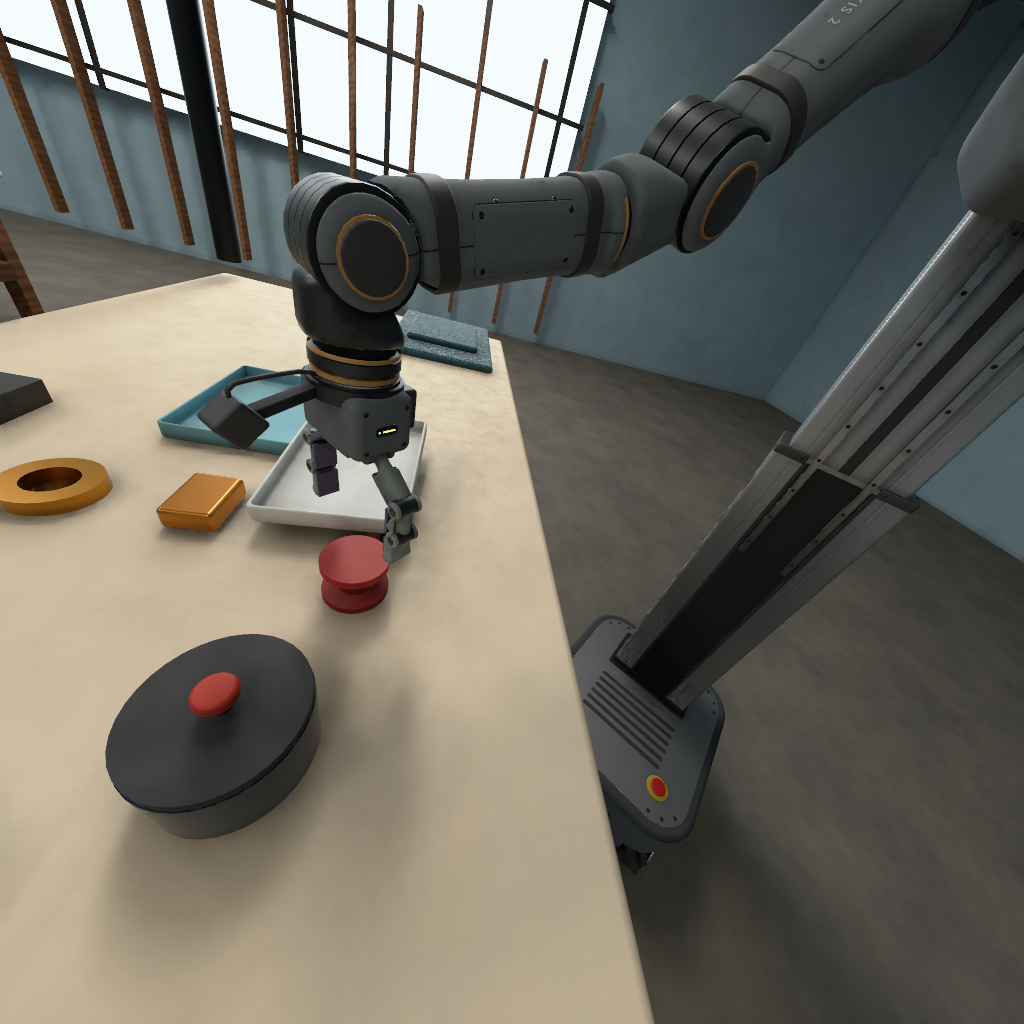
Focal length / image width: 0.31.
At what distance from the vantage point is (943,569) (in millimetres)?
2600

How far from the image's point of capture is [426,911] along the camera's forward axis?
241mm

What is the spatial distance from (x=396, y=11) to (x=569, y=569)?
490.1 cm

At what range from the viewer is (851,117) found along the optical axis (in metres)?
3.868

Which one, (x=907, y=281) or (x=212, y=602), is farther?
(x=907, y=281)

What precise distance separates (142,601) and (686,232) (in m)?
0.614

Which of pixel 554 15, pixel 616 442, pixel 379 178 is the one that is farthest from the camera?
pixel 554 15

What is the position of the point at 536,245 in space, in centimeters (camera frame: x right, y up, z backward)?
(1.8, 19.7, -27.2)

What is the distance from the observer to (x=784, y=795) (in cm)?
110.3

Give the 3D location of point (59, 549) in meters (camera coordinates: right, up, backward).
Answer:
(-0.455, -0.038, -0.369)

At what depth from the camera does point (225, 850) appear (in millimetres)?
240

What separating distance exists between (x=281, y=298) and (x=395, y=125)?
3.826m

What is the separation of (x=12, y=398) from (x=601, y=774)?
116.0 centimetres

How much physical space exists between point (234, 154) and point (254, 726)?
5.453m

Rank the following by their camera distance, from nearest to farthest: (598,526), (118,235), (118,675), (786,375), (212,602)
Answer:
(118,675)
(212,602)
(598,526)
(118,235)
(786,375)

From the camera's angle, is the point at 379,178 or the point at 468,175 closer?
the point at 379,178

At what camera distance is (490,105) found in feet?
11.480

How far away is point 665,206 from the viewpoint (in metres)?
0.306

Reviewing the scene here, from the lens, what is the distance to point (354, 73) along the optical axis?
10.692ft

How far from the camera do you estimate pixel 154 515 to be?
428 millimetres

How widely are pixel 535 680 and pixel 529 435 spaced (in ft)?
7.776

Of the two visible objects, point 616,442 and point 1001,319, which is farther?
point 616,442

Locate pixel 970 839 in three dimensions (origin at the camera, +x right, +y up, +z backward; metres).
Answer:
(1.422, -1.016, -1.138)
